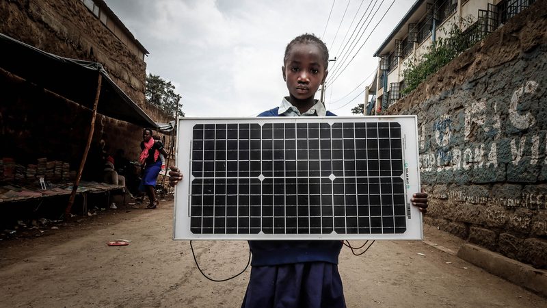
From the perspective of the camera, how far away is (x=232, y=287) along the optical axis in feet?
9.82

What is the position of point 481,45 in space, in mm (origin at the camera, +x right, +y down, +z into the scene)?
(3222, -1683, 4496)

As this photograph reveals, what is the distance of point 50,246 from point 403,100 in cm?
829

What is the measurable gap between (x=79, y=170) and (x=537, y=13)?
765 cm

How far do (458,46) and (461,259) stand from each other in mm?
6986

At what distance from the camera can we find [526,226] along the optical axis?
3.42 meters

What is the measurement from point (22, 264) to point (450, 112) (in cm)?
685

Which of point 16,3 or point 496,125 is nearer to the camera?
point 496,125

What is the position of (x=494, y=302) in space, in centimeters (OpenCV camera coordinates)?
(215, 144, 281)

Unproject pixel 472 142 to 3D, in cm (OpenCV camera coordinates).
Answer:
(316, -19, 460)

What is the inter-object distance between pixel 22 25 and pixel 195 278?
242 inches

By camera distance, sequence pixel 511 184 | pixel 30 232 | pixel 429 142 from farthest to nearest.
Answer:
1. pixel 429 142
2. pixel 30 232
3. pixel 511 184

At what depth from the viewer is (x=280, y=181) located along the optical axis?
1.49m

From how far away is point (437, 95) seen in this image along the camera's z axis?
5828 millimetres

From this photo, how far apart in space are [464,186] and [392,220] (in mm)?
4267

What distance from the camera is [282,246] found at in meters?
1.51

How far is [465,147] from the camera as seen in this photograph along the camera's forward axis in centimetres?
479

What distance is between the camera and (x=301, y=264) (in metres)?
1.50

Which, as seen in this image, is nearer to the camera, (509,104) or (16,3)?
(509,104)

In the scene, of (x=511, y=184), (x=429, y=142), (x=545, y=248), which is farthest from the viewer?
(x=429, y=142)

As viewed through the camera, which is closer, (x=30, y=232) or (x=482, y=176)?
(x=482, y=176)

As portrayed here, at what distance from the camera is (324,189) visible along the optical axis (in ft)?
4.87

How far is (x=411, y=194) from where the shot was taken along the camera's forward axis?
1462 millimetres
